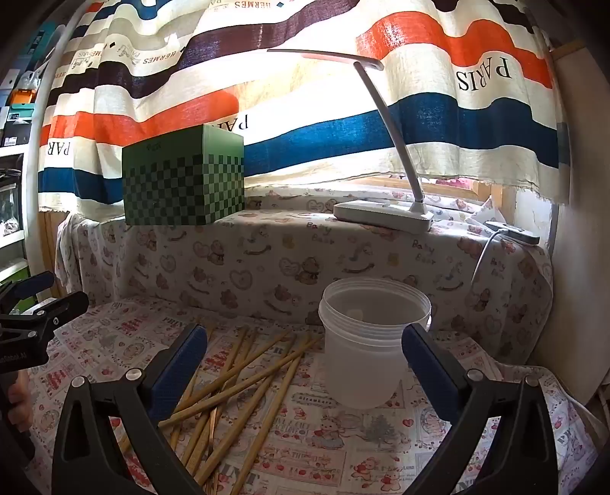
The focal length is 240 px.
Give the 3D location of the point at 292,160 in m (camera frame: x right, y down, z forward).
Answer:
(-0.021, -0.164, 0.377)

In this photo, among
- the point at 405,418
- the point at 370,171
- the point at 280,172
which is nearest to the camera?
the point at 405,418

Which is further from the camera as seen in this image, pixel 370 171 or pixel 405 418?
pixel 370 171

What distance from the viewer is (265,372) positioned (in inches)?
8.81

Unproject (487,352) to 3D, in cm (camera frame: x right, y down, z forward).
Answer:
(29.3, 15.4, 26.7)

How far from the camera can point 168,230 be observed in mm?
317

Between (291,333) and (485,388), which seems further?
(291,333)

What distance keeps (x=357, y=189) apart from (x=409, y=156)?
127 millimetres

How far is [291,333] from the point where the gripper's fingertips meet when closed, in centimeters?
19.3

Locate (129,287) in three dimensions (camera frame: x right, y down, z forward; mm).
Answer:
(-345, 60, 364)

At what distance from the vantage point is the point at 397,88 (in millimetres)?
236

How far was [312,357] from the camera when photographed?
26.1 cm

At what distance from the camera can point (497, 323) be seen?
25.6cm

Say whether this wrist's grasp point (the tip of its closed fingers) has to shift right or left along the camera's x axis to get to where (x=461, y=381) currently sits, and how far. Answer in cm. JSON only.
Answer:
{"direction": "right", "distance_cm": 5.1}

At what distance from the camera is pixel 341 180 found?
1.207ft

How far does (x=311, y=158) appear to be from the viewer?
0.371m

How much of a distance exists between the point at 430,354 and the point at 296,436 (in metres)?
0.149

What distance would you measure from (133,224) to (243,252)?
20.3cm

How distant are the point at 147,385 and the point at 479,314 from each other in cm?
38.9

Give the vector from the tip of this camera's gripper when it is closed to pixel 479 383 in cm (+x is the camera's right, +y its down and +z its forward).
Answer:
(5.7, 0.6, -7.6)

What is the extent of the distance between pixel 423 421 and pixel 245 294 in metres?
0.279

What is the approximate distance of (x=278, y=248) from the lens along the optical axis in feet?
0.981

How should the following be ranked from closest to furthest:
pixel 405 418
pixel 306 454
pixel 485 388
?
pixel 485 388 → pixel 306 454 → pixel 405 418

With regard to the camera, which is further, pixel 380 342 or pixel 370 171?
pixel 370 171

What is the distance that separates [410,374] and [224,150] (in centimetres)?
38.4

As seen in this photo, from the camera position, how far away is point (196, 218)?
281mm

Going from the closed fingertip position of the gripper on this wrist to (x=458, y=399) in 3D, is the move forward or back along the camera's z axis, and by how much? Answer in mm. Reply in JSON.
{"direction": "back", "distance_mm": 77}
